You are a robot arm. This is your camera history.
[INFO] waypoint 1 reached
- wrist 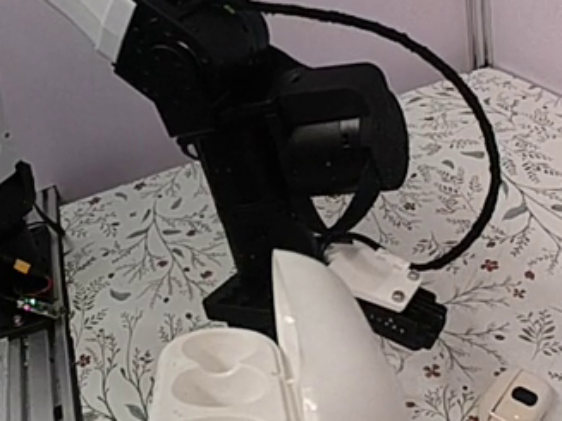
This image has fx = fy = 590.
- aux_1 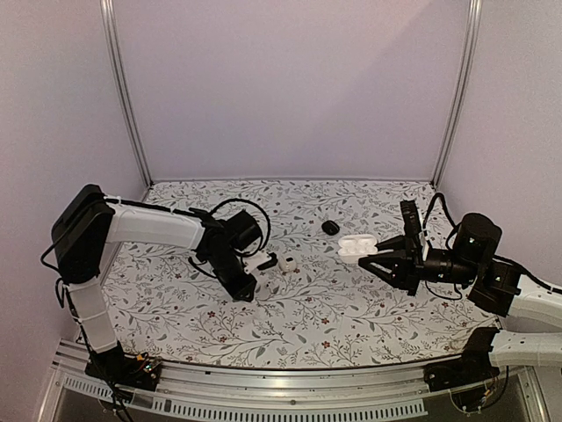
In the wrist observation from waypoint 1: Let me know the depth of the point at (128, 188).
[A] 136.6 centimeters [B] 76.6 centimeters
B
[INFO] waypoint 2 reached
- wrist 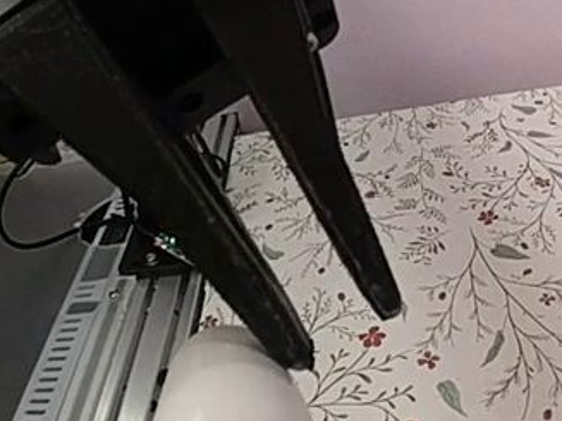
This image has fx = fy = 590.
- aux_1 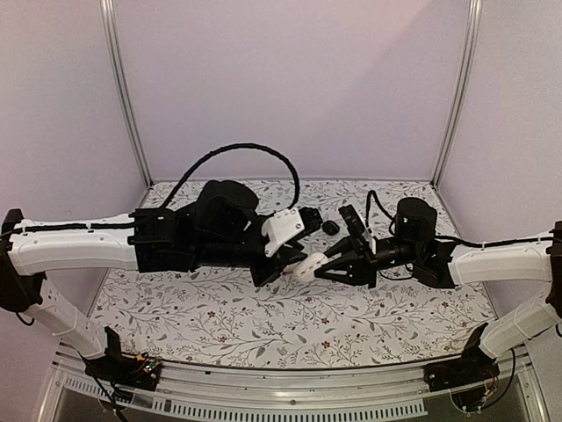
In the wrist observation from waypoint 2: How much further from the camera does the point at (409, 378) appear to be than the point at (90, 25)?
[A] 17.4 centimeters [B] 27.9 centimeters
B
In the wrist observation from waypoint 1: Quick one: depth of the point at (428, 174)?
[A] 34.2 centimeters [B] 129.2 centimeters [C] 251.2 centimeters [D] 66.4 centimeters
D
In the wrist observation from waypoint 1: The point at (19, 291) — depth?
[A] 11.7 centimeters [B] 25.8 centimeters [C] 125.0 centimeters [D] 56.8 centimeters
D
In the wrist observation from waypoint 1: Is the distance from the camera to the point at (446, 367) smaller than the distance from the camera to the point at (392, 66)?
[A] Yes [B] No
A
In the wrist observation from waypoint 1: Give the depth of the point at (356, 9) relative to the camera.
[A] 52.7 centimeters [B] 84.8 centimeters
B
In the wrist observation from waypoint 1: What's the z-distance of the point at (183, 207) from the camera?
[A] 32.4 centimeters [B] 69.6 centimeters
B
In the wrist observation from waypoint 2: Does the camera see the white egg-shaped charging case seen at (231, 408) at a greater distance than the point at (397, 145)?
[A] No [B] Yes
A
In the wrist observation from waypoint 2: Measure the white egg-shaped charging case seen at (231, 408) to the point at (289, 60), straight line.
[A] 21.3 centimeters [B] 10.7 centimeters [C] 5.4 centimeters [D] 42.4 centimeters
C
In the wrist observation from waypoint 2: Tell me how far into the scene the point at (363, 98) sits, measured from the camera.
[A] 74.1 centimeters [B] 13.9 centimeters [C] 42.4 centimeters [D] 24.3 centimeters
A
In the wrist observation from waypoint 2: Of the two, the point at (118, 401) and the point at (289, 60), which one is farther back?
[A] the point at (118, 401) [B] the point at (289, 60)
A
